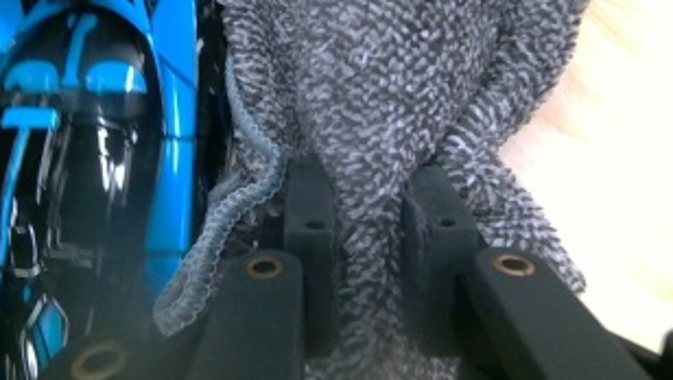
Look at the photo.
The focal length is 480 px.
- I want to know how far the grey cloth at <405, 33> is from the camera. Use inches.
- The grey cloth at <405, 33> sits about 2.9 inches away.
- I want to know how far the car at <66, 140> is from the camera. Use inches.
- The car at <66, 140> sits about 3.6 inches away.
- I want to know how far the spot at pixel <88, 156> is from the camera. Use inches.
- The spot at pixel <88, 156> sits about 3.6 inches away.
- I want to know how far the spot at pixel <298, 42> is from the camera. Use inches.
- The spot at pixel <298, 42> sits about 3.2 inches away.
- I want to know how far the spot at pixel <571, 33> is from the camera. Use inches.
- The spot at pixel <571, 33> sits about 3.3 inches away.
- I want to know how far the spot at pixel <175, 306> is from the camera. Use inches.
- The spot at pixel <175, 306> sits about 3.2 inches away.
